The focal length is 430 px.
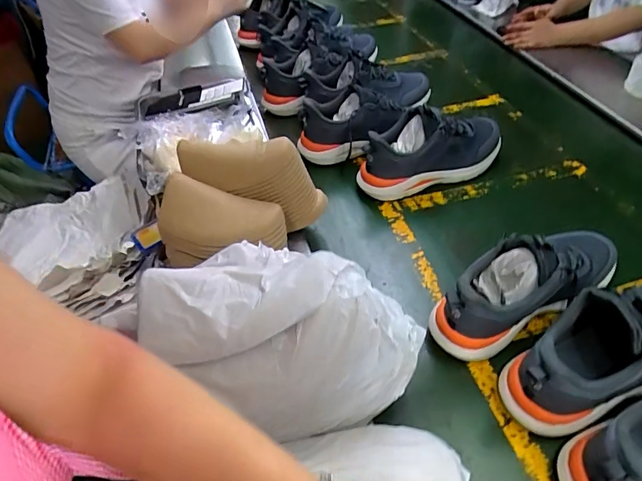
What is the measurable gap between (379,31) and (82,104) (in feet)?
3.397

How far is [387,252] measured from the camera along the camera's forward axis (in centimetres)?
77.1

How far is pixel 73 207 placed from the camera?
3.128 feet

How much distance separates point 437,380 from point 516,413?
0.114 metres

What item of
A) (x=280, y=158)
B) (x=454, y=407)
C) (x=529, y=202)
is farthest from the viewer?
(x=529, y=202)

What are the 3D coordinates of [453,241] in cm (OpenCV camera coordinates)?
(24.8, 0.2, 80.1)

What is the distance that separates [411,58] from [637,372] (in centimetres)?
111.3

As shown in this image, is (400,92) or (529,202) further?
(400,92)

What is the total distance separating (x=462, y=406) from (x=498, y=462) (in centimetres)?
7.9

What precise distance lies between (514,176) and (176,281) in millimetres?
743

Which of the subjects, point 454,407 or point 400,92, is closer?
point 454,407

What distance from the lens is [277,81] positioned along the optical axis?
102.7cm

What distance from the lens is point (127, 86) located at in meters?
1.087

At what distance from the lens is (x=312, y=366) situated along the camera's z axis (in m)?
0.423

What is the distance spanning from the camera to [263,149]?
69.8 centimetres

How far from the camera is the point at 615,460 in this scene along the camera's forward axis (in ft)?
1.358

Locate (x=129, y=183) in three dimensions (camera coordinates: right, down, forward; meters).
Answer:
(-0.432, -0.129, 0.954)

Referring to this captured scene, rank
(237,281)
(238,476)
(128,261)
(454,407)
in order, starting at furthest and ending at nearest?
(128,261)
(454,407)
(237,281)
(238,476)

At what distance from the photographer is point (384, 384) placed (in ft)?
1.602

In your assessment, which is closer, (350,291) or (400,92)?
(350,291)

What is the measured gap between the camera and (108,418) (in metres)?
0.252

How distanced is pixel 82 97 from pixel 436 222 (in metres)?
0.932

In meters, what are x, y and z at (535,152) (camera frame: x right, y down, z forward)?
(0.474, -0.196, 0.946)
